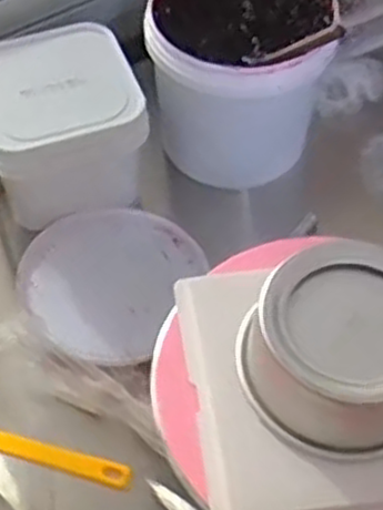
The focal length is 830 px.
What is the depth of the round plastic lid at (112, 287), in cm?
87.3
